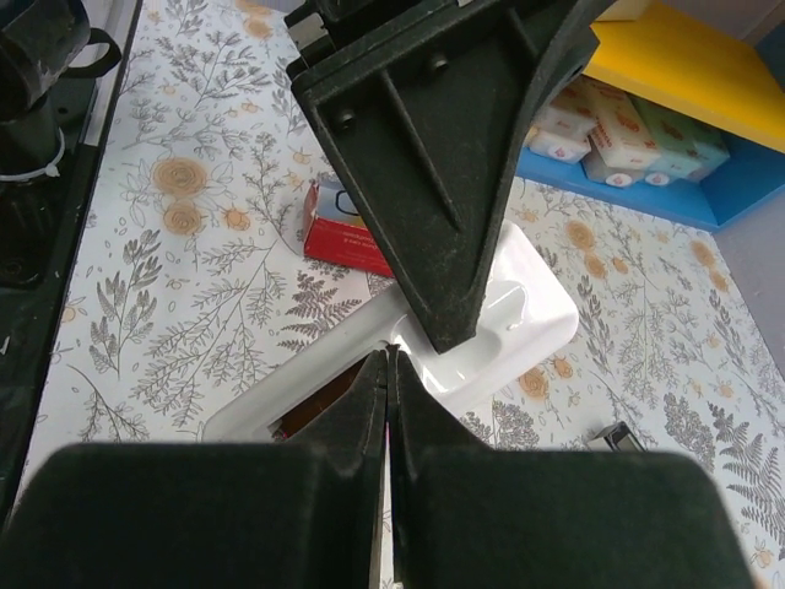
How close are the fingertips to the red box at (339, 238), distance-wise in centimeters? 22.7cm
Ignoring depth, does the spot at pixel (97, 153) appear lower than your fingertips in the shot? no
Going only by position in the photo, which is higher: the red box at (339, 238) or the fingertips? the red box at (339, 238)
